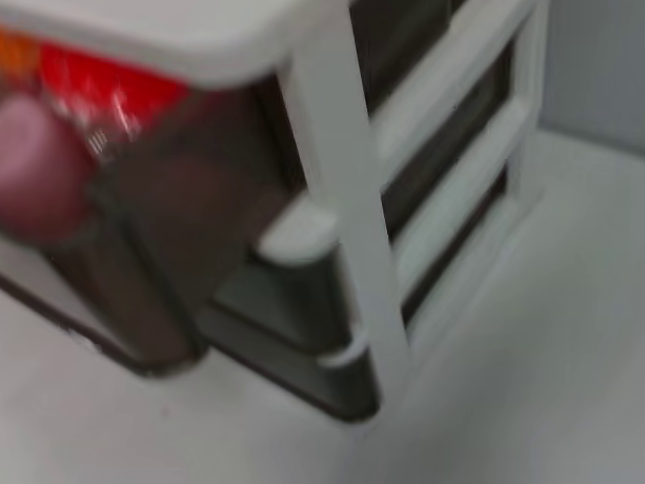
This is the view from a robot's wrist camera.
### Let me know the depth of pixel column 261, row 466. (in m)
The distance from the camera to pixel column 261, row 466 is 0.398 metres.

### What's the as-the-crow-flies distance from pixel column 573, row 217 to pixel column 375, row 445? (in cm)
A straight line from pixel column 573, row 217 to pixel column 375, row 445 would be 21.4 centimetres long.

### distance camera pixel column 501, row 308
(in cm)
The distance from the camera to pixel column 501, row 308 is 43.7 centimetres.

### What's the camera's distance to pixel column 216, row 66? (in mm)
In this image, the depth of pixel column 216, row 66 is roughly 178 millimetres.

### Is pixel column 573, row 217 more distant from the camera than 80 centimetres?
no

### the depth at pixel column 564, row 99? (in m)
Pixel column 564, row 99 appears at a camera distance of 0.542 metres.

